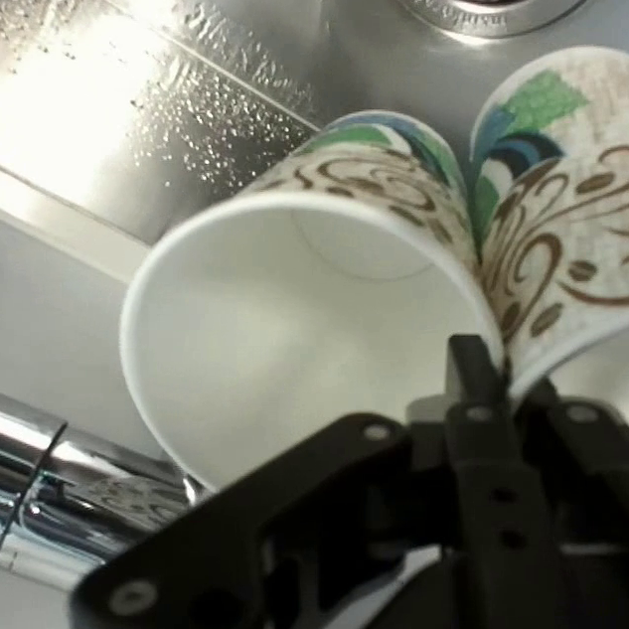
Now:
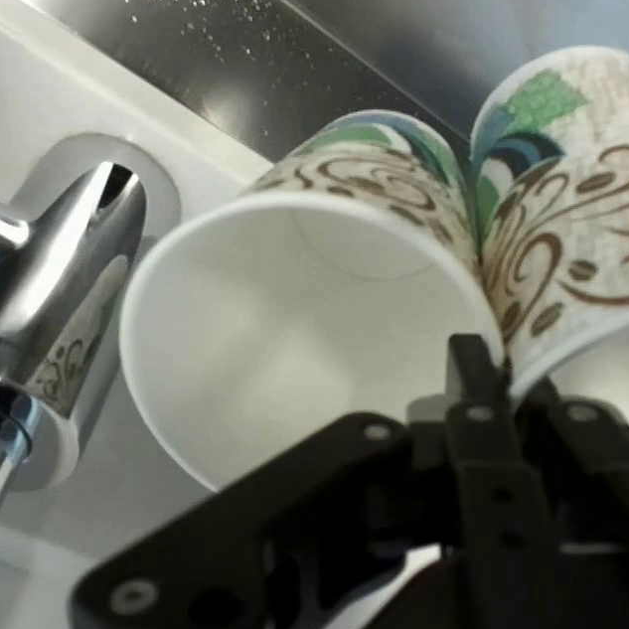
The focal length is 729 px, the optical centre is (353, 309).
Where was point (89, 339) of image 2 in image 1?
hidden
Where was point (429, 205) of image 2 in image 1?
moved
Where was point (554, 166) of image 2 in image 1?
moved
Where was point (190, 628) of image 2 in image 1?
on the gripper
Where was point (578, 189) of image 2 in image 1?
moved
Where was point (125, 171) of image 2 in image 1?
hidden
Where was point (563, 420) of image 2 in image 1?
on the gripper
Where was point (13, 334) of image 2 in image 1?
hidden
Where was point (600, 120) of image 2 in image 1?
moved
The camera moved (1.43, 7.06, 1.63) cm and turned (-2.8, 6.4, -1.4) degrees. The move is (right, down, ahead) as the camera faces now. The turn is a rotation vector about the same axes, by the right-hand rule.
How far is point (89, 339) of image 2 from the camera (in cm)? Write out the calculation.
Same point in image 1: hidden, so can't triangulate
Depth: about 21.1 cm
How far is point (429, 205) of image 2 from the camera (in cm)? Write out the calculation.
Same point in image 1: it moved, so can't triangulate
Depth: about 16.6 cm
